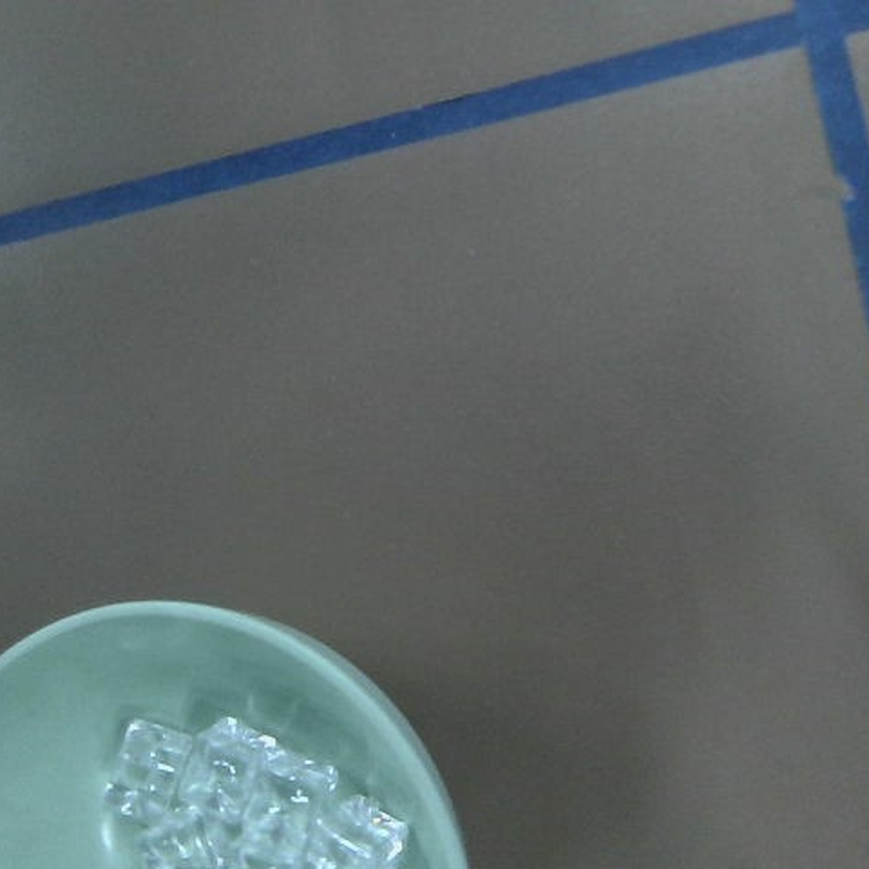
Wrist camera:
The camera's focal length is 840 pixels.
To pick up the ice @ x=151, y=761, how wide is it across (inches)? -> 0.7 inches
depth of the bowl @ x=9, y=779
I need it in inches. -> 8.3 inches
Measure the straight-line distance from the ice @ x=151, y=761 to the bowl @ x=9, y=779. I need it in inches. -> 1.4 inches
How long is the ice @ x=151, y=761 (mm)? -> 27 millimetres
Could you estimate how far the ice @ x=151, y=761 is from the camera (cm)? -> 22.8 centimetres
